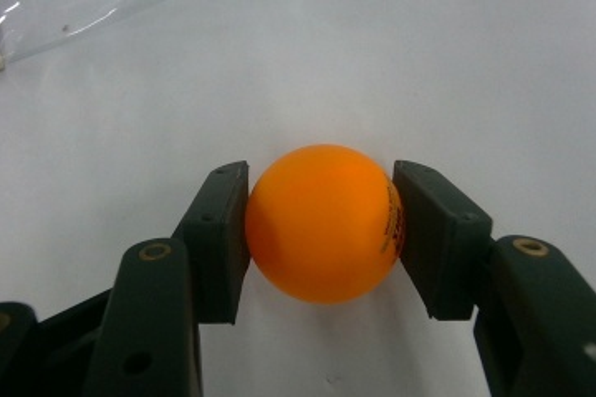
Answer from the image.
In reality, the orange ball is 0.039 m wide.
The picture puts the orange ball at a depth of 0.083 m.
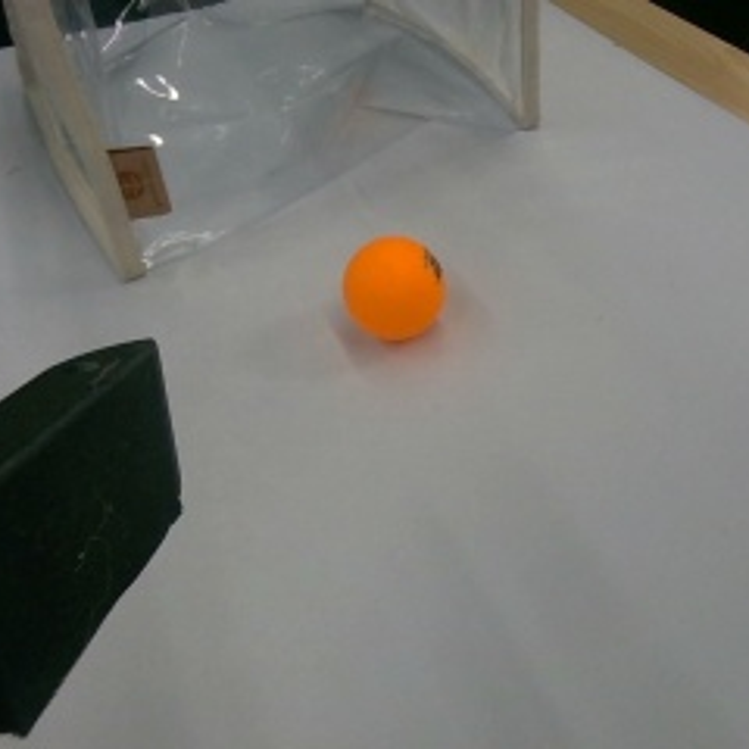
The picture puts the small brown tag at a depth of 0.279 m.
